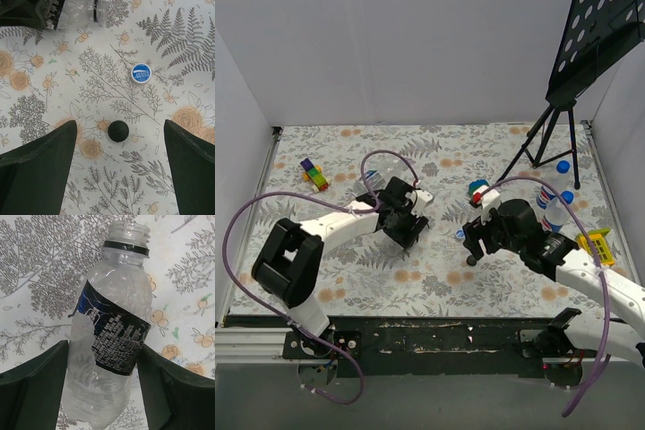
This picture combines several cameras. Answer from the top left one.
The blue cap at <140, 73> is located 5.2 inches from the end effector's fingertips.
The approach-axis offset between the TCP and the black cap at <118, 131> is 2.1 inches.
